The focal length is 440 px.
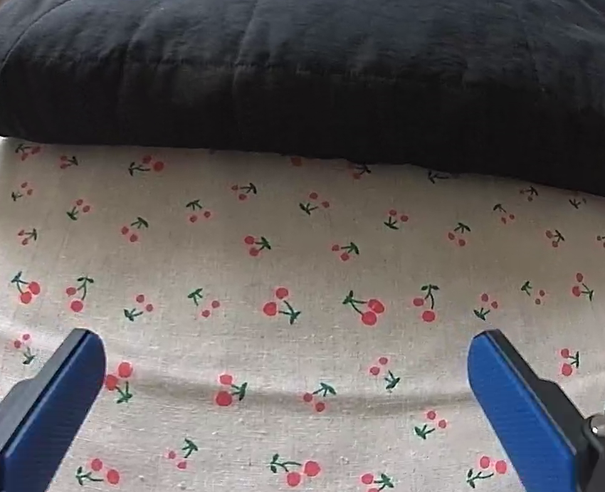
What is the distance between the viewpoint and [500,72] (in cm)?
17.9

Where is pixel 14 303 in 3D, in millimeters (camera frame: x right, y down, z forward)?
(-132, 29, 170)

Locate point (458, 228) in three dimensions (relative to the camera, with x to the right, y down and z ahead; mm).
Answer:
(77, -8, 206)

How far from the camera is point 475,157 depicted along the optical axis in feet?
0.665

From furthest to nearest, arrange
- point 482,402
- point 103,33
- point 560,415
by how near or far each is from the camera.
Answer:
1. point 103,33
2. point 482,402
3. point 560,415

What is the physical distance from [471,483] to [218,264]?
142 mm

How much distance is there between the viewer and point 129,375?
16.2 cm

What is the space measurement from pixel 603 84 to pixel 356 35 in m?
0.141

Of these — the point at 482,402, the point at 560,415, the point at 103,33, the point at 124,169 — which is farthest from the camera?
the point at 124,169

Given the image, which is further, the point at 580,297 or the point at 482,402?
the point at 580,297

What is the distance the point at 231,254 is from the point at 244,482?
97 mm

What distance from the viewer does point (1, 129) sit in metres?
0.192

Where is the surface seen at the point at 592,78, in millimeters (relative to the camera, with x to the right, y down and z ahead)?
(158, -86, 185)

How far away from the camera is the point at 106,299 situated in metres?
0.176

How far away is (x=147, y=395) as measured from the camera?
159 millimetres

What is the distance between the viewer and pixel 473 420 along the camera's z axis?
0.532 feet

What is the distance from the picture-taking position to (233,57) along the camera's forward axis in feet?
0.575

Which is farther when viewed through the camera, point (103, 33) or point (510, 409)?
point (103, 33)

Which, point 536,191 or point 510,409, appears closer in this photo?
point 510,409

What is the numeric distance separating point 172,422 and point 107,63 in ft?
0.518

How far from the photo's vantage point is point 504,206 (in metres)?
0.214

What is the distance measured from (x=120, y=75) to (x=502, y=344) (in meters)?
0.183

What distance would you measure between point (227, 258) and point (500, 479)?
152mm
